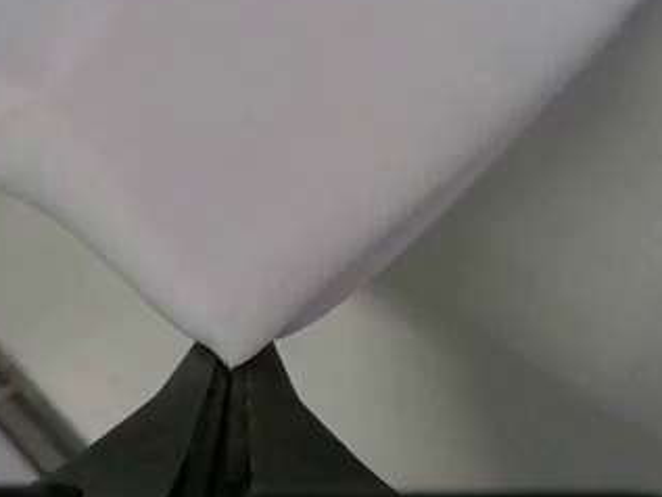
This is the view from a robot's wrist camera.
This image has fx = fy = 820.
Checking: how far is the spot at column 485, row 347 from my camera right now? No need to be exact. Approx. 22 centimeters.
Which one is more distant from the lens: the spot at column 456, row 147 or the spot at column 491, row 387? The spot at column 491, row 387.
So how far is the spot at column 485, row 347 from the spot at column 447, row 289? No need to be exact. Approx. 2 centimeters.
